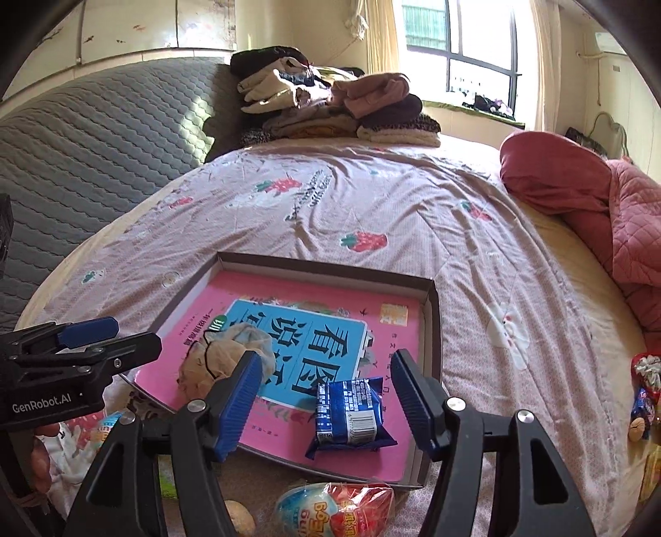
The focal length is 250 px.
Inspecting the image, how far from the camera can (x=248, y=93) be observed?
3.146ft

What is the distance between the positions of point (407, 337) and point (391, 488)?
0.526ft

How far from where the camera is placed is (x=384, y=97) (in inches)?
32.92

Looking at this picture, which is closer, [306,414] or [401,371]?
[401,371]

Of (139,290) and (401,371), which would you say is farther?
(139,290)

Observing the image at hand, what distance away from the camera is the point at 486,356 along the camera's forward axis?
229 millimetres

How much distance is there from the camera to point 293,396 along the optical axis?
0.215 metres

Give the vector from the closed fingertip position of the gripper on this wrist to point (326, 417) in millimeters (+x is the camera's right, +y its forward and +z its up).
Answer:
(-2, 44, -59)

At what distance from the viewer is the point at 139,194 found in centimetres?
65.9

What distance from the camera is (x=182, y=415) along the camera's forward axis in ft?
0.219

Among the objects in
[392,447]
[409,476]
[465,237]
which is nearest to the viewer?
[409,476]

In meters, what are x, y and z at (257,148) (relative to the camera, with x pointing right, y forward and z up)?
(-0.289, 0.894, 0.573)

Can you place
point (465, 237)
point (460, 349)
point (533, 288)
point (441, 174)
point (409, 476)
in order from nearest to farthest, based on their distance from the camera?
point (409, 476) → point (460, 349) → point (533, 288) → point (465, 237) → point (441, 174)

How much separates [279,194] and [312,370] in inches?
16.61

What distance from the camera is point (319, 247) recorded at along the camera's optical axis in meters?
0.389

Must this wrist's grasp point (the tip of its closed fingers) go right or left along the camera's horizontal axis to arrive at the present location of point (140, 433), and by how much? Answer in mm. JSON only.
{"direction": "left", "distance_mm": 63}

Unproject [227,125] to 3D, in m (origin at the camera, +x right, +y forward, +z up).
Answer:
(-0.499, 0.993, 0.809)

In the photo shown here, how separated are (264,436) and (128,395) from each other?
0.174 meters

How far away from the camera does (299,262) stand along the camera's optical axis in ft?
1.066

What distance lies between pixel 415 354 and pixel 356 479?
0.447ft

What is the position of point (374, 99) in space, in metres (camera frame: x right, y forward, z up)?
(0.199, 0.857, 0.816)

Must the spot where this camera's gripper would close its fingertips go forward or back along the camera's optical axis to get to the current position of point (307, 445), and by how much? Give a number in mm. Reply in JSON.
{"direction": "forward", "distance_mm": 50}

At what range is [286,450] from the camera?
0.576 feet

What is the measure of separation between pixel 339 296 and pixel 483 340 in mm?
181

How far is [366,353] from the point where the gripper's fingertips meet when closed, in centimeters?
12.6

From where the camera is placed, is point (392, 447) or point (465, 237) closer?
point (392, 447)

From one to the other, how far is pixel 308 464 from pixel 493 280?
329mm
